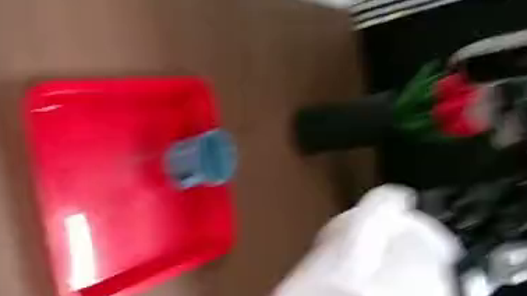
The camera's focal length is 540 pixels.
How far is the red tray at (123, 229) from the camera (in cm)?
67.1
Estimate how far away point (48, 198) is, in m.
0.589
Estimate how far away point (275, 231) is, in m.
0.982
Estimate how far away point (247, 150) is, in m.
0.933
